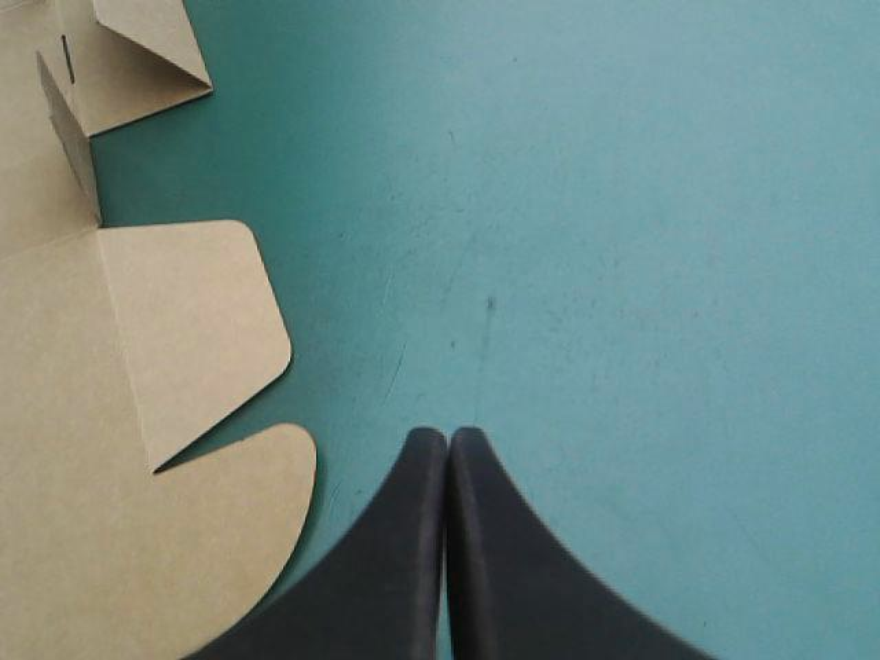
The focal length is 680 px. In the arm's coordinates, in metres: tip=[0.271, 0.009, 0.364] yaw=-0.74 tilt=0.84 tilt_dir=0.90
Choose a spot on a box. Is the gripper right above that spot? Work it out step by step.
Box: at (124, 411)
Going straight down, the gripper lands at: (473, 591)
Offset right in the picture: about -0.218 m
Offset up in the picture: about 0.102 m
Picture right, in the arm's axes = (cos(yaw), sin(yaw)) = (cos(-0.74), sin(-0.74)) = (0.738, -0.674)
Picture up, in the arm's axes = (-sin(yaw), cos(yaw)) = (0.674, 0.738)
Move = offset right * picture right + offset up * picture up = -0.218 * (0.738, -0.674) + 0.102 * (0.674, 0.738) = (-0.092, 0.222) m
Target = tip + move = (0.271, 0.009) + (-0.092, 0.222) = (0.179, 0.231) m
Distance to move = sqrt((-0.092)^2 + 0.222^2) = 0.240 m
Lined up (within 0.02 m)? 0.240 >= 0.02, so no
